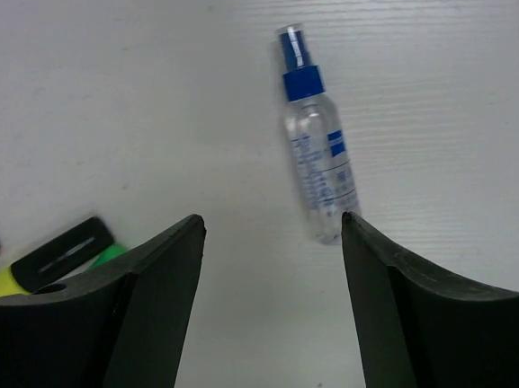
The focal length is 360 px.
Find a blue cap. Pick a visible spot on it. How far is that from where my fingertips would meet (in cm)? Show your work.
Where the fingertips would meet: at (272, 221), depth ~ 14.9 cm
Blue cap: at (302, 78), depth ~ 20.2 cm
Forward = object depth - fingertip depth = 20.2 - 14.9 = 5.3 cm
Right of the fingertips ~ 1.5 cm
Down from the fingertips ~ -7.4 cm
Total distance = sqrt(forward**2 + right**2 + down**2) = sqrt(5.3**2 + 1.5**2 + (-7.4)**2) = 9.2 cm
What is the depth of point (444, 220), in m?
0.24
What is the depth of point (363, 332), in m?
0.11
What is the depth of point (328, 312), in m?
0.26
